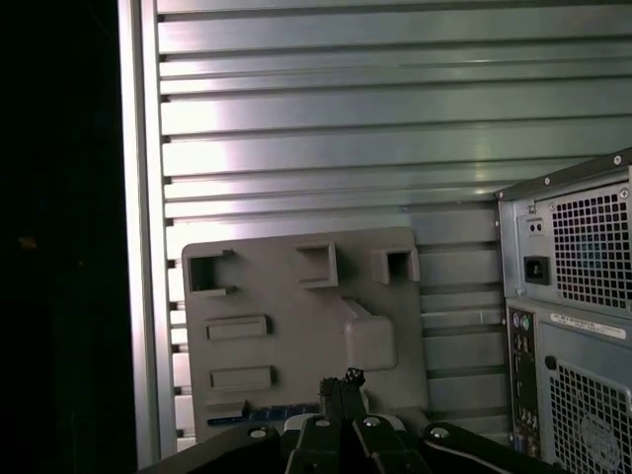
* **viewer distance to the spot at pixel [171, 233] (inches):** 14.5
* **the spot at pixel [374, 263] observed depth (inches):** 13.9
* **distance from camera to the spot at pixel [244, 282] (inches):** 14.2
